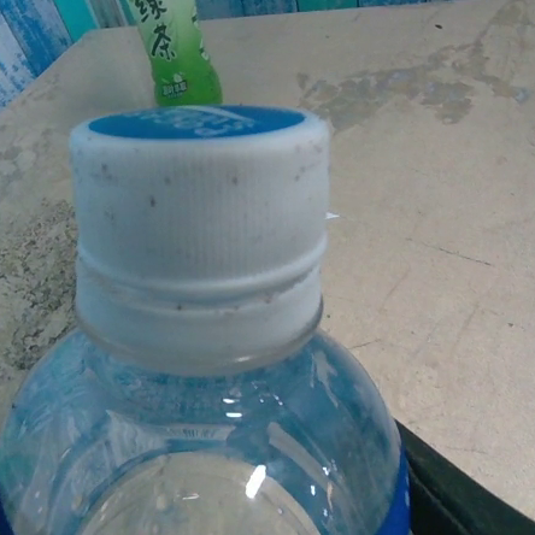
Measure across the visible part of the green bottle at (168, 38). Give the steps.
Actual span ≈ 5.1 cm
Opposite edges: (145, 45), (201, 30)
Span in pixels = √((201 − 145)² + (45 − 30)²) = 58 px
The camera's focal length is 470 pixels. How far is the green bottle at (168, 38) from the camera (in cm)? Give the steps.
Depth = focal length × actual span / span in pixels = 470 × 5.1 / 58 = 41.3 cm
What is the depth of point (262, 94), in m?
0.477
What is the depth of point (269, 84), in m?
0.486
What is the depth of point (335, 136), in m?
0.401
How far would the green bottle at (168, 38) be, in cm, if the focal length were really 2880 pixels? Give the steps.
Depth = focal length × actual span / span in pixels = 2880 × 5.1 / 58 = 253.2 cm
